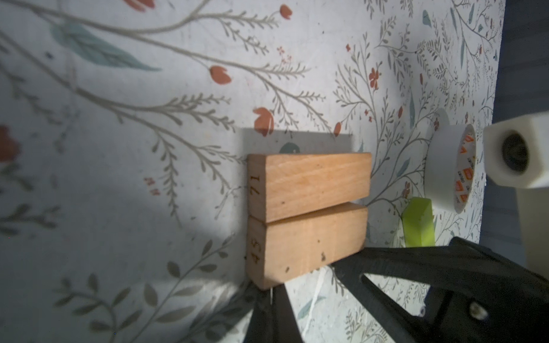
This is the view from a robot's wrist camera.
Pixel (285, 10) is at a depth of 9.1 centimetres.
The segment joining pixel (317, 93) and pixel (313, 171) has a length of 4.3 centimetres.
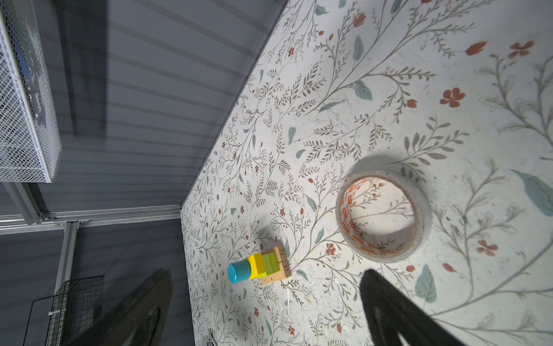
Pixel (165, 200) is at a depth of 87.5 centimetres.
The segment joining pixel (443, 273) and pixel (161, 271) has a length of 23.6 centimetres.
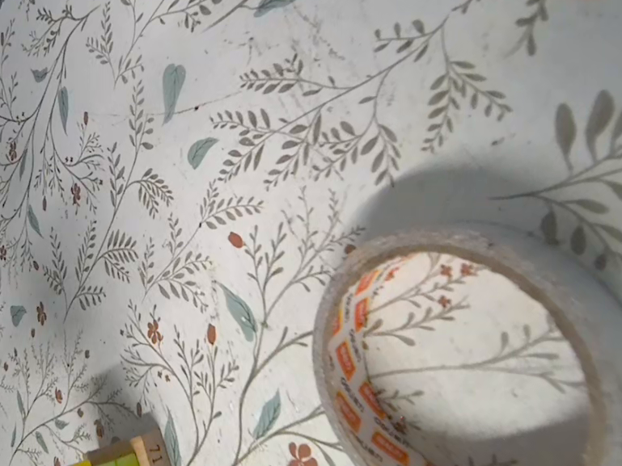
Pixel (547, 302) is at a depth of 17.9 centimetres.
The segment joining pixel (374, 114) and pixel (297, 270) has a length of 7.0 centimetres.
